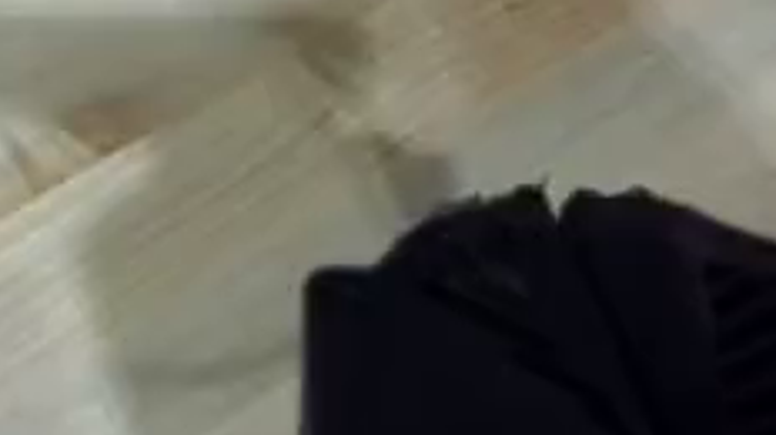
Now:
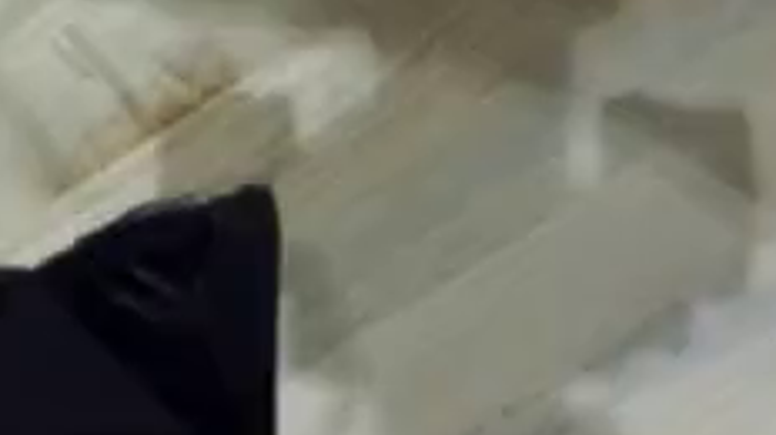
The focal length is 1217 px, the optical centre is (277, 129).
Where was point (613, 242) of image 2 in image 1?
hidden
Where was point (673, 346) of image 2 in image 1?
hidden
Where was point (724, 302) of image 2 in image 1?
hidden
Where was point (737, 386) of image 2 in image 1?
out of view
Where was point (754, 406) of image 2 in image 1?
out of view
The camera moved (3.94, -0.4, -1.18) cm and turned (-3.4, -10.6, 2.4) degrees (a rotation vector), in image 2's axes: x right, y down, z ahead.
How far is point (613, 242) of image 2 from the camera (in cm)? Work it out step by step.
In image 1: hidden, so can't triangulate
Depth by eye ≈ 39.8 cm
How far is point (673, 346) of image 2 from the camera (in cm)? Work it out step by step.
In image 1: hidden, so can't triangulate
Depth by eye ≈ 39.9 cm
